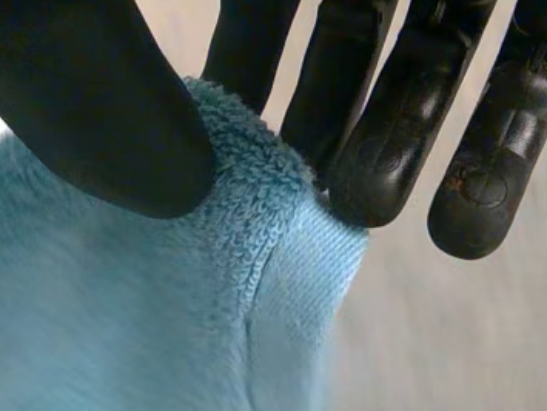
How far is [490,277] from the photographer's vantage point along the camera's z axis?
1.584ft

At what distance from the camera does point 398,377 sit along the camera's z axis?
0.483 meters

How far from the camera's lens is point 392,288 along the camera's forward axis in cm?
48.5

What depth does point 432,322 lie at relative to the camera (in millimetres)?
483

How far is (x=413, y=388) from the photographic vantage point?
1.583ft

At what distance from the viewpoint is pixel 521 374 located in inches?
18.83
